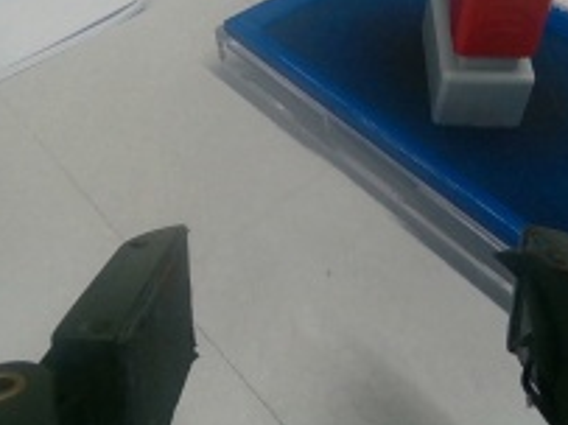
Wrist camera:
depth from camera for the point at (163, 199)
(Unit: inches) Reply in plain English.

The point at (163, 199) is at a depth of 6.8 inches.

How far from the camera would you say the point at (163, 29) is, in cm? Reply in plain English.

The estimated depth of the point at (163, 29) from the camera is 21.8 centimeters.

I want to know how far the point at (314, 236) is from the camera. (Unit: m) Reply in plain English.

Relative to the camera, the point at (314, 236) sits at a depth of 0.163 meters.

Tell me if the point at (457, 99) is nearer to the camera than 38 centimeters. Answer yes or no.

Yes

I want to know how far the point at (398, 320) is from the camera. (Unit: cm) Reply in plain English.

The depth of the point at (398, 320) is 14.7 centimeters.

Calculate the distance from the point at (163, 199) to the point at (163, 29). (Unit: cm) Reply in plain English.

The estimated distance from the point at (163, 29) to the point at (163, 199) is 7.7 centimeters.

